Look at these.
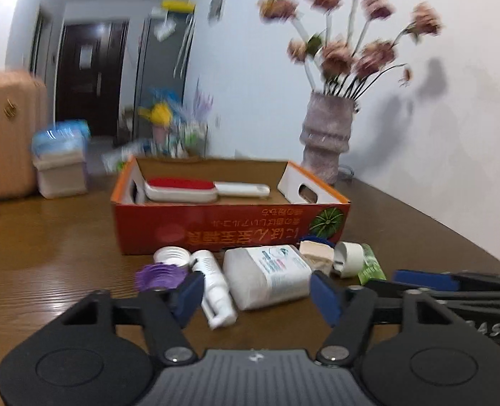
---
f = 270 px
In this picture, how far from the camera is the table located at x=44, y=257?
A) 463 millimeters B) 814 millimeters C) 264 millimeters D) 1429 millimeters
C) 264 millimeters
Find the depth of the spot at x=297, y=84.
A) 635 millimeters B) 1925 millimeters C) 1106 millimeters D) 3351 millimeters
C) 1106 millimeters
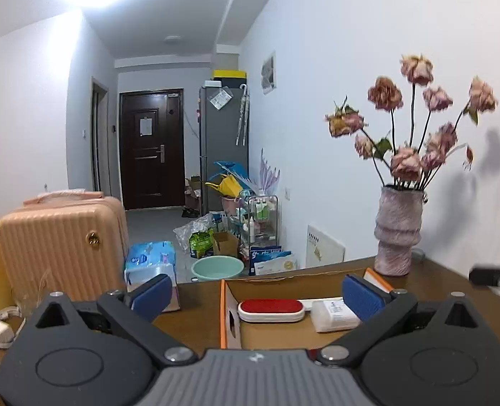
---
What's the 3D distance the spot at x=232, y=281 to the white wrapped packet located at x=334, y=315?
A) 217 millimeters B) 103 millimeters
A) 217 millimeters
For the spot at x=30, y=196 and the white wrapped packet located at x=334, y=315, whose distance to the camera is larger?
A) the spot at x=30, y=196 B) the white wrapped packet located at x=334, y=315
A) the spot at x=30, y=196
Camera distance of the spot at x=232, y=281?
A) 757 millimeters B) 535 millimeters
B) 535 millimeters
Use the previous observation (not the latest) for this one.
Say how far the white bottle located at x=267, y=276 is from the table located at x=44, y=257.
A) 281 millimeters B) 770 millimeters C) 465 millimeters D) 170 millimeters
A) 281 millimeters
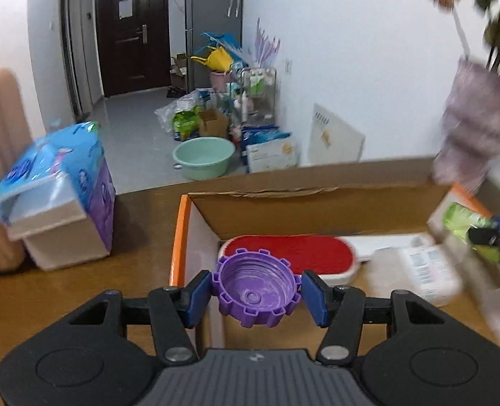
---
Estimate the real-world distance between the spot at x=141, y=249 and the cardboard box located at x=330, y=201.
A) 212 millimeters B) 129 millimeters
A) 212 millimeters
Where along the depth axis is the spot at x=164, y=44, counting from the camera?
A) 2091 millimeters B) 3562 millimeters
B) 3562 millimeters
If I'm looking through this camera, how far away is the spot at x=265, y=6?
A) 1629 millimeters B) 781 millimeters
A) 1629 millimeters
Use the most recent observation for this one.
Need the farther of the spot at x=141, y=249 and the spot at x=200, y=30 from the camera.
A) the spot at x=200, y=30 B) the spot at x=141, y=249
A) the spot at x=200, y=30
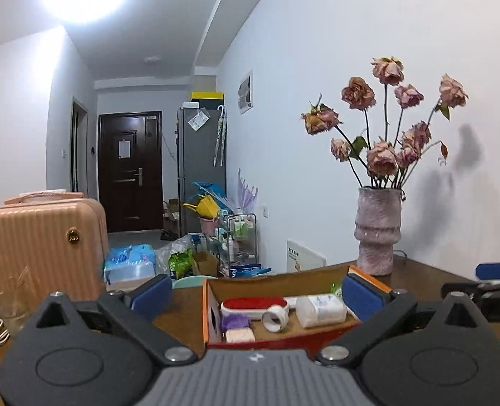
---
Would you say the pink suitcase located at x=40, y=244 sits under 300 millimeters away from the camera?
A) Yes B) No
B) No
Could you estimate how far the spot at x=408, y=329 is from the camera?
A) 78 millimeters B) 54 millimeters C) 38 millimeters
A) 78 millimeters
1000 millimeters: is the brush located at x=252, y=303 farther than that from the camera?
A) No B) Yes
A) No
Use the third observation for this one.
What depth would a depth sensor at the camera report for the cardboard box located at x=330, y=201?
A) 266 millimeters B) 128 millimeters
A) 266 millimeters
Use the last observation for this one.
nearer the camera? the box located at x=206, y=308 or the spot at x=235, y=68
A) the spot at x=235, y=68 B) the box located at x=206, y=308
B) the box located at x=206, y=308
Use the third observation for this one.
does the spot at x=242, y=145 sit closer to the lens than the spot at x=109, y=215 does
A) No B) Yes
A) No
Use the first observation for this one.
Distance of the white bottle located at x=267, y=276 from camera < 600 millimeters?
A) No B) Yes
B) Yes
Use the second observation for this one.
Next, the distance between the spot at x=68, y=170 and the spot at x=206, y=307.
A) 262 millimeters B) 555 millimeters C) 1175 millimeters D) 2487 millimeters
D) 2487 millimeters
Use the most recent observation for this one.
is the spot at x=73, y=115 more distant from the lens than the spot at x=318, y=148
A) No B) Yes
B) Yes
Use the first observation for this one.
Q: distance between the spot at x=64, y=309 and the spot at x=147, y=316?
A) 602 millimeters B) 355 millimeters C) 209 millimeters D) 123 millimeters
C) 209 millimeters
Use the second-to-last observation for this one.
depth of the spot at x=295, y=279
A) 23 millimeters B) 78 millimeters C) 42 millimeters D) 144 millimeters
D) 144 millimeters
